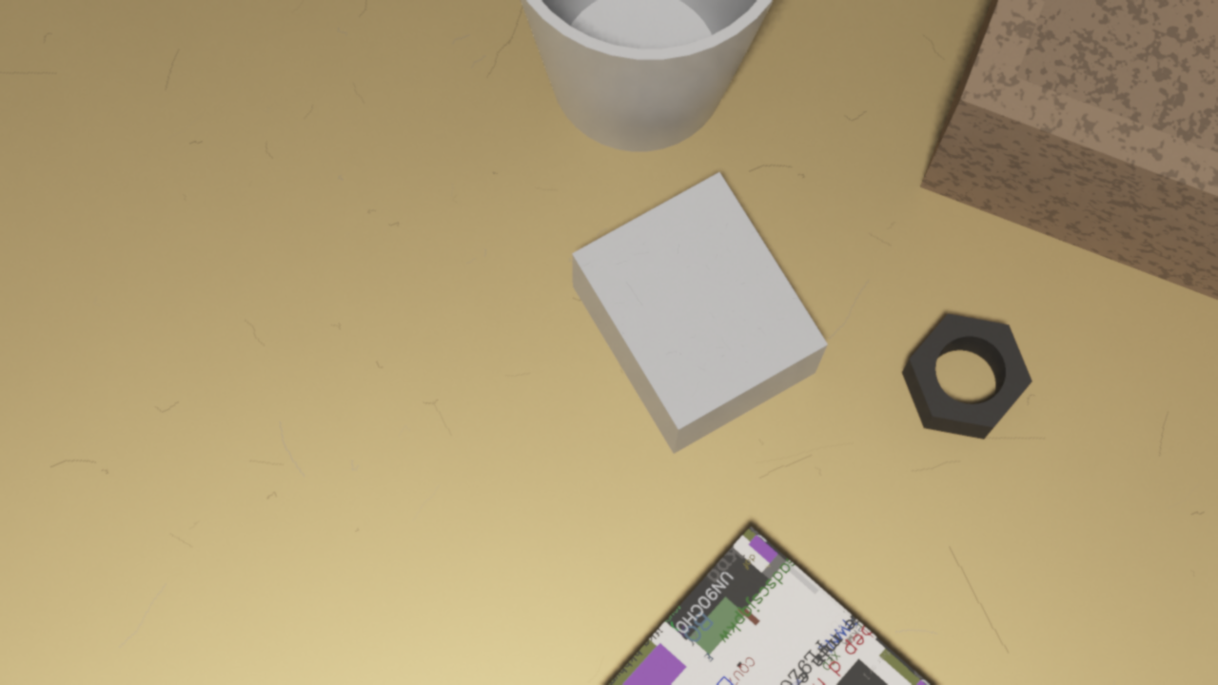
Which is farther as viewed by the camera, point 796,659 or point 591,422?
point 591,422

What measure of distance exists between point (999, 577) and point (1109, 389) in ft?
0.222

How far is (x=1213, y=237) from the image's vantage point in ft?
2.046

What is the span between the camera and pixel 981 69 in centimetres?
60.5

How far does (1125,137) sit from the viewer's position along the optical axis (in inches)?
23.64

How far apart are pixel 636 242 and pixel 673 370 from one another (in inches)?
1.58

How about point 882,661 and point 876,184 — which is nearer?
point 882,661

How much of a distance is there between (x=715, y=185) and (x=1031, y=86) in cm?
9.7

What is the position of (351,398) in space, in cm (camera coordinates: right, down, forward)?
(-7.8, 1.7, 65.6)

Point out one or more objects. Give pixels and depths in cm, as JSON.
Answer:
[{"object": "block", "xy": [697, 312], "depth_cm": 62.9}]

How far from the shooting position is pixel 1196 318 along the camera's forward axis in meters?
0.666

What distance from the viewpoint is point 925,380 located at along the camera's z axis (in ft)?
2.106

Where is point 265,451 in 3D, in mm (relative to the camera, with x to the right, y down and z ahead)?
(-103, 33, 651)

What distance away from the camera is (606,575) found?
643 mm

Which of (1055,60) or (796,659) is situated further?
(1055,60)

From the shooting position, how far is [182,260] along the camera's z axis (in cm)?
66.6

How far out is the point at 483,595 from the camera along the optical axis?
641 millimetres
